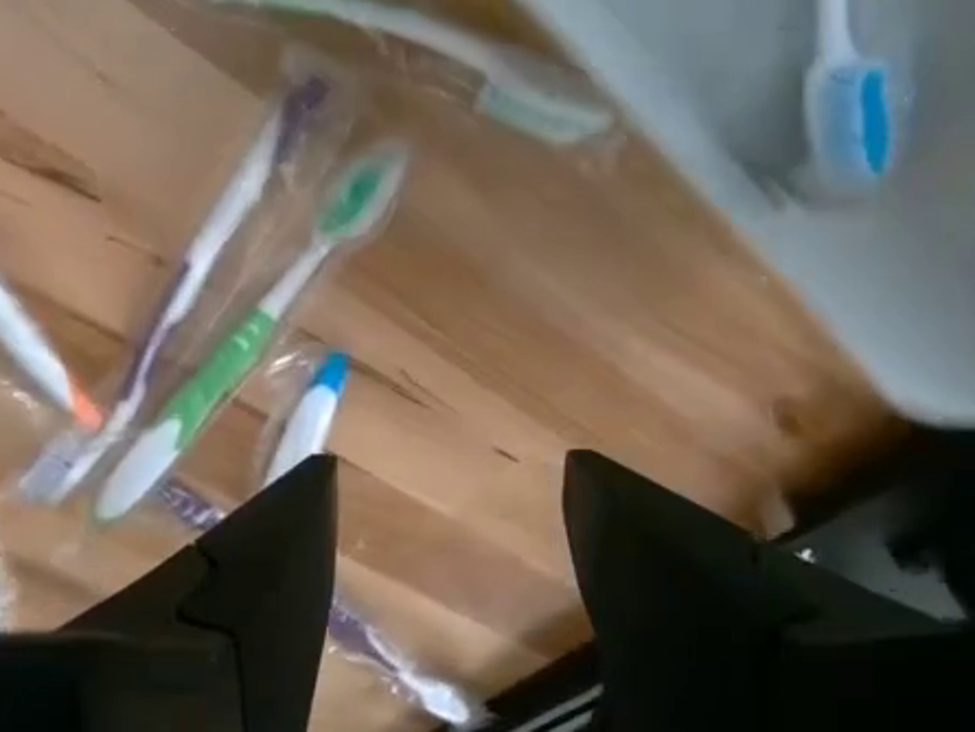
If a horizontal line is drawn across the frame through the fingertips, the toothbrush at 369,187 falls above it.
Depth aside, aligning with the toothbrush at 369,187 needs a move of 1.8cm to the left and 3.1cm up.
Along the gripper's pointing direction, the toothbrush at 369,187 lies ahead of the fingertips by 9.7cm.
